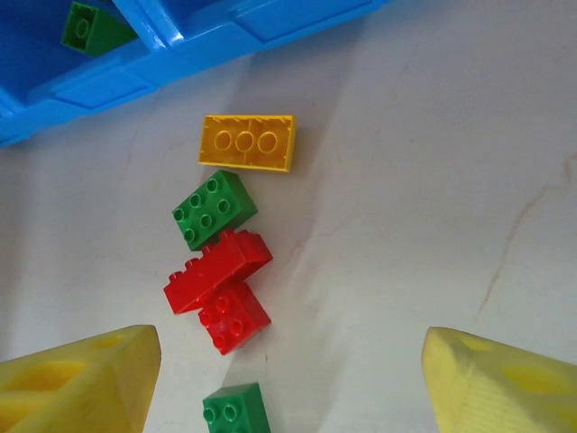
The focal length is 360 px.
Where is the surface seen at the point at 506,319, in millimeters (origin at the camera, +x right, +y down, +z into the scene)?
(105, 50, 168)

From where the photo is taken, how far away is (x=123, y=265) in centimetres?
28.3

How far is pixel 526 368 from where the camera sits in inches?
2.78

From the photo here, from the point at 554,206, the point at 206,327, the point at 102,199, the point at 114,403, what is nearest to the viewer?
the point at 114,403

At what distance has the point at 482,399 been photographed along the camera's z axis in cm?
6.7

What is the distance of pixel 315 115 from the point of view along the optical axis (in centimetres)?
21.6

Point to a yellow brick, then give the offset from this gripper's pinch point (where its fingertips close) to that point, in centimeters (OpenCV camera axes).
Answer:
(247, 142), offset (-2.5, -7.8, 12.2)

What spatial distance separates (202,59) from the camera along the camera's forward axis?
0.692 ft

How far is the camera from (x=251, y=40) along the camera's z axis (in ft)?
0.646

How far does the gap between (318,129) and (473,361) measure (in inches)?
6.55

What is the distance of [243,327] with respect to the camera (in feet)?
0.677

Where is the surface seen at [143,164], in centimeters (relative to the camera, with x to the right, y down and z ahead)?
(-11.3, -4.1, 27.8)

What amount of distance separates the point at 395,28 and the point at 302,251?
5.43 inches

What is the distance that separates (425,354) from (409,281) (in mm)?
99

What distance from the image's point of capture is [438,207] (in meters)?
0.184

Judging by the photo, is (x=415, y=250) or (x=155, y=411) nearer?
(x=415, y=250)

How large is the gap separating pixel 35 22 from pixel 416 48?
0.284 m

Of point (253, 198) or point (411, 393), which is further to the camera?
point (253, 198)
